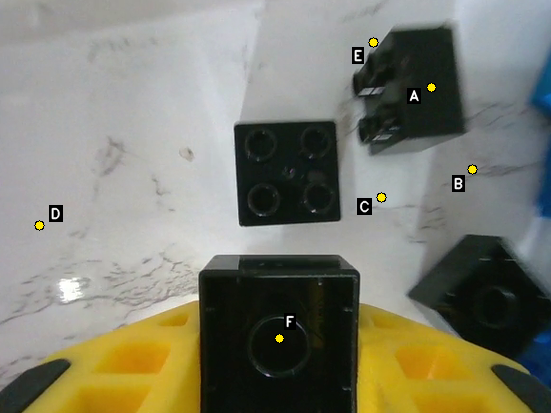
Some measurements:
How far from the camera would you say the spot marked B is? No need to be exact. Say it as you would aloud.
fourteen centimetres
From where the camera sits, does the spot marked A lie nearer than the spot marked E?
yes
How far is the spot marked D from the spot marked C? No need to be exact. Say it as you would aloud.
twelve centimetres
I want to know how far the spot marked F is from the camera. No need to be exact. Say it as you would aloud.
eight centimetres
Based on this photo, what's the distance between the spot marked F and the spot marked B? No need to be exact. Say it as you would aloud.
ten centimetres
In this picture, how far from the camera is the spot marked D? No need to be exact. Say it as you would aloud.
thirteen centimetres
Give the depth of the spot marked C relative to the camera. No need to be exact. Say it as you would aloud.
thirteen centimetres
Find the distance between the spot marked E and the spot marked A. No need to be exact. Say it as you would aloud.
four centimetres
